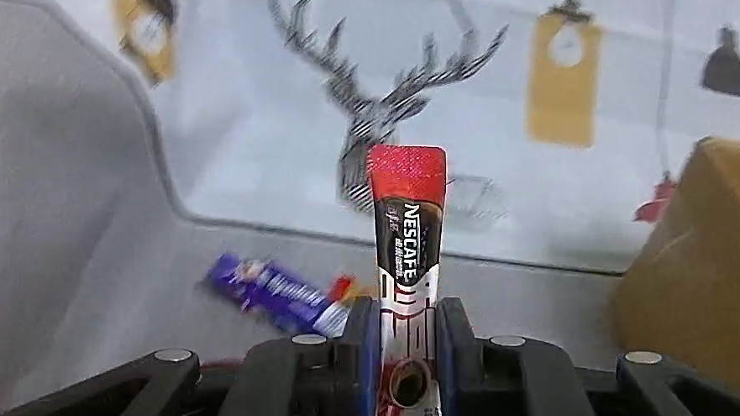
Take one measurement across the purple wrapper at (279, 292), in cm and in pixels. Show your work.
Physical size ≈ 3.0 cm
Edge pixels: (266, 320), (291, 270)
Apparent size = √((291 − 266)² + (320 − 270)²) = 56 px
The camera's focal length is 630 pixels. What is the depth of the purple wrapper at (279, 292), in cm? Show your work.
Distance = focal length × physical size ÷ apparent size = 630 × 3.0 ÷ 56 = 33.8 cm
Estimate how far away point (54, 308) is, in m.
0.246
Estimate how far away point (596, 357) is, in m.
0.358
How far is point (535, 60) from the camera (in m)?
0.513
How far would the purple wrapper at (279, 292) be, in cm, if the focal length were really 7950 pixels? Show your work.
Distance = focal length × physical size ÷ apparent size = 7950 × 3.0 ÷ 56 = 425.9 cm
